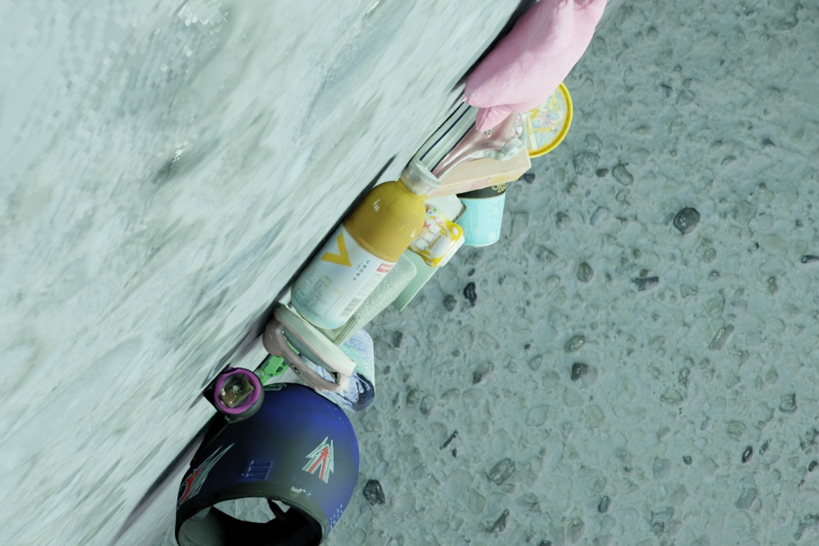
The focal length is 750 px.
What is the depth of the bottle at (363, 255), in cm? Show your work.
Opposite edges: (429, 172), (304, 320)
True size across the view ≈ 19.3 cm
Size in pixels = sqrt((429 - 304)^2 + (320 - 172)^2) = 194 px
Distance = focal length * true size / size in pixels = 750 * 19.3 / 194 = 74.6 cm
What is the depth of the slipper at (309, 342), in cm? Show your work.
Opposite edges: (268, 323), (347, 386)
True size across the view ≈ 11.5 cm
Size in pixels = sqrt((347 - 268)^2 + (386 - 323)^2) = 101 px
Distance = focal length * true size / size in pixels = 750 * 11.5 / 101 = 85.4 cm
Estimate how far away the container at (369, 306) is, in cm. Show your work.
Opposite edges: (329, 340), (413, 263)
True size across the view ≈ 13.6 cm
Size in pixels = sqrt((413 - 329)^2 + (340 - 263)^2) = 114 px
Distance = focal length * true size / size in pixels = 750 * 13.6 / 114 = 89.5 cm
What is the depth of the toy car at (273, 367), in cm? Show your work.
Opposite edges: (258, 378), (284, 358)
True size across the view ≈ 4.9 cm
Size in pixels = sqrt((284 - 258)^2 + (378 - 358)^2) = 33 px
Distance = focal length * true size / size in pixels = 750 * 4.9 / 33 = 111.4 cm
